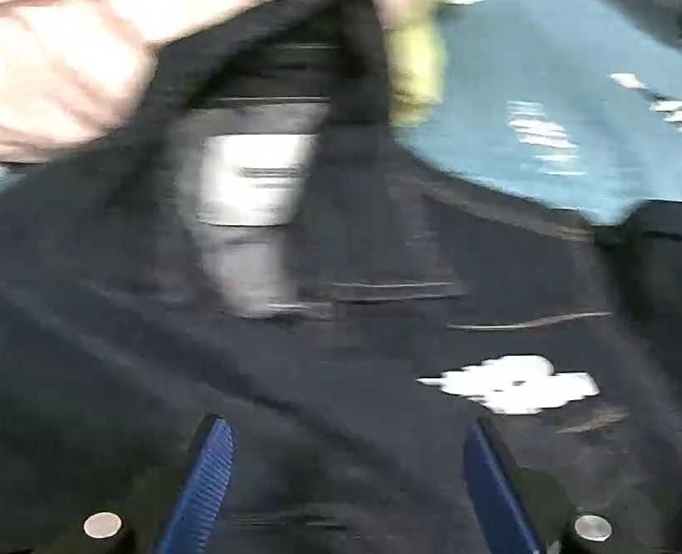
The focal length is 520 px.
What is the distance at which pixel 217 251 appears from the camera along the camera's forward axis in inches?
8.72

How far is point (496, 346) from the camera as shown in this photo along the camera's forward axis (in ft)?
0.759

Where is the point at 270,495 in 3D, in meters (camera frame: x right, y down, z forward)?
(-0.026, 0.078, 0.172)

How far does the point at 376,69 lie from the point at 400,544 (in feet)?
0.678

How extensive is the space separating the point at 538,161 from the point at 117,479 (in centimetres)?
33.5

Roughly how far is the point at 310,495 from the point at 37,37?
0.263 metres

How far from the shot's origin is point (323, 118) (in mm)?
243

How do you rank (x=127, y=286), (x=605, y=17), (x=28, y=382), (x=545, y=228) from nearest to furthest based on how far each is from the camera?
(x=28, y=382)
(x=127, y=286)
(x=545, y=228)
(x=605, y=17)

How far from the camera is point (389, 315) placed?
23.1 cm

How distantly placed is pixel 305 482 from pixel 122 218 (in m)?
0.137

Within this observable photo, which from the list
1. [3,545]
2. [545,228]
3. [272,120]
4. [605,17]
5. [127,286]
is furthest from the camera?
[605,17]

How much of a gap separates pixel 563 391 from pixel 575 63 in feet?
1.364

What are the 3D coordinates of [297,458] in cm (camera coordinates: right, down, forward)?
(-1.6, 6.7, 18.3)

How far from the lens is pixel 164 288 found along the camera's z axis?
0.208m

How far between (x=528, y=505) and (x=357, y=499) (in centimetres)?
11.2

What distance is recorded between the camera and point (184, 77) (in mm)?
199

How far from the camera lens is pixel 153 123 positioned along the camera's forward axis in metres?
0.202

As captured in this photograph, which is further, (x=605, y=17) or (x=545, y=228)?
(x=605, y=17)

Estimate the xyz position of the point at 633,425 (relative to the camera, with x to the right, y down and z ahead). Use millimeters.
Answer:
(139, 70, 210)

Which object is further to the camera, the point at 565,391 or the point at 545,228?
the point at 545,228

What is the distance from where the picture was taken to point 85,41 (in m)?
0.227

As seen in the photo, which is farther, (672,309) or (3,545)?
(672,309)

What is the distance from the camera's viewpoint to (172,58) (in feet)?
0.664
